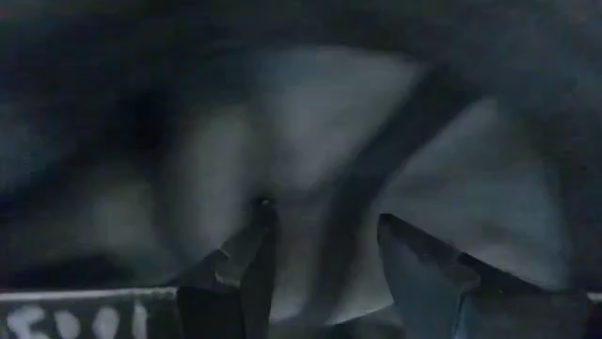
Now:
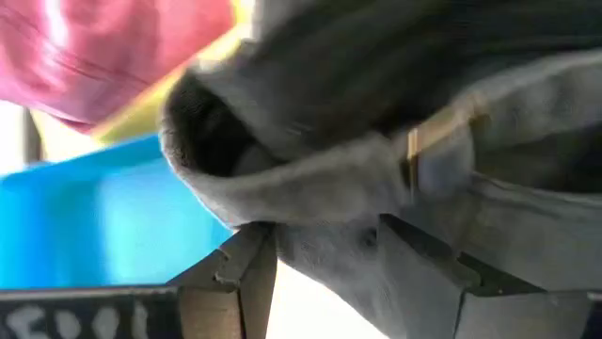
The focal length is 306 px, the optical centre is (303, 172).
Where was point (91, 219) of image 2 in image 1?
out of view
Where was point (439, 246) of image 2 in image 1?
on the gripper
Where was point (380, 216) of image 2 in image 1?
on the gripper
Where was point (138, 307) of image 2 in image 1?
on the gripper
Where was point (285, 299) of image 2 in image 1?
out of view
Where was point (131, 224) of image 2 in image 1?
out of view
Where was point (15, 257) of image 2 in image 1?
out of view
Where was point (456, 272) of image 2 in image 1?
on the gripper
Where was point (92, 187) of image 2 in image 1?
out of view
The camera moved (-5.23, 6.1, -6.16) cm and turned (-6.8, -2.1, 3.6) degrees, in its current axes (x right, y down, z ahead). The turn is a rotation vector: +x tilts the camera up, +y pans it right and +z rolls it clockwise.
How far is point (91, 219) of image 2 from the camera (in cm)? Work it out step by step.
Same point in image 1: out of view, so can't triangulate
Estimated depth ≈ 36.2 cm
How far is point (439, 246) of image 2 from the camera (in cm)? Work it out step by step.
Same point in image 1: it moves with the camera, so can't triangulate
Estimated depth ≈ 7.9 cm
